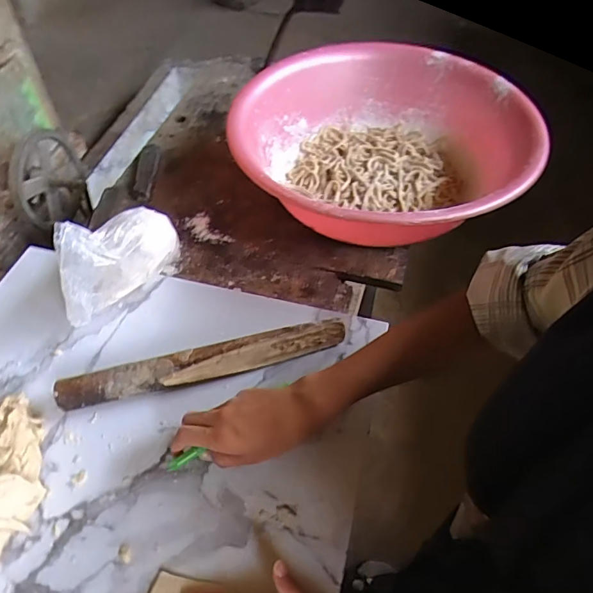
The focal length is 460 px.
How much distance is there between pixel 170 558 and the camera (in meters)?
0.401

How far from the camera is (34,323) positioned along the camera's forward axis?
54.6 cm

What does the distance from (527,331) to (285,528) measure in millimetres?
272

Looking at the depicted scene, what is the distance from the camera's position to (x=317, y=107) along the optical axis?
2.426 feet

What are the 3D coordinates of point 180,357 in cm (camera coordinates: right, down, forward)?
(-12.2, 6.4, 48.0)

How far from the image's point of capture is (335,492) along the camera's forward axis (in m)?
0.433

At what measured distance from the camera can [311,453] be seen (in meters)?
0.449

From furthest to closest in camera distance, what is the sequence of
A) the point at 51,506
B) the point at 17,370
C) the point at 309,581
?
the point at 17,370, the point at 51,506, the point at 309,581

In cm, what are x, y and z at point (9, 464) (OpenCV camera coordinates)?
(-26.0, 15.3, 41.3)

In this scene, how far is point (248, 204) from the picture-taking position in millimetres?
677

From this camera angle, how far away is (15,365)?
519 millimetres

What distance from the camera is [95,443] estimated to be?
46.4 centimetres

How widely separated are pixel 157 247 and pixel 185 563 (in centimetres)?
34.6

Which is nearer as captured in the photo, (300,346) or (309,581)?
(309,581)

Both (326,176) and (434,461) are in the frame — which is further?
(434,461)

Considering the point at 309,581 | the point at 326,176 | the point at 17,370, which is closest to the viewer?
the point at 309,581

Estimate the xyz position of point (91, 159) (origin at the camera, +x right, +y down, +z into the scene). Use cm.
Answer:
(-80.5, -53.6, 178.6)

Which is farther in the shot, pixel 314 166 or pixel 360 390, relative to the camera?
pixel 314 166

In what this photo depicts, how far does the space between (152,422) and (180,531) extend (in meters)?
0.113

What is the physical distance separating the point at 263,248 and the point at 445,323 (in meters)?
0.296

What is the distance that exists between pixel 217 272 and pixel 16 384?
0.870 ft

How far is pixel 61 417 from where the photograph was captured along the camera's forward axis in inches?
18.74

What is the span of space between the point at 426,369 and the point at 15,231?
2.874 ft
